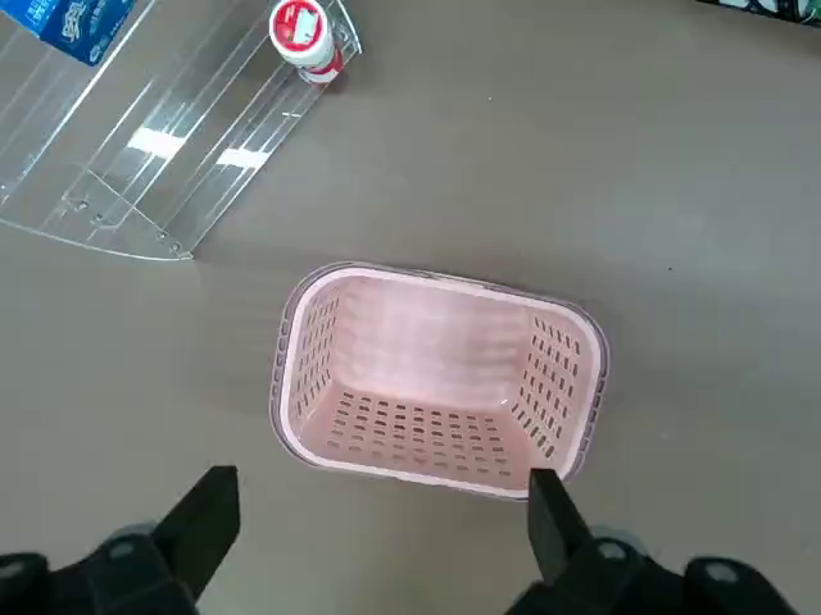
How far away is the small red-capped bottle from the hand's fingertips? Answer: around 0.433 meters
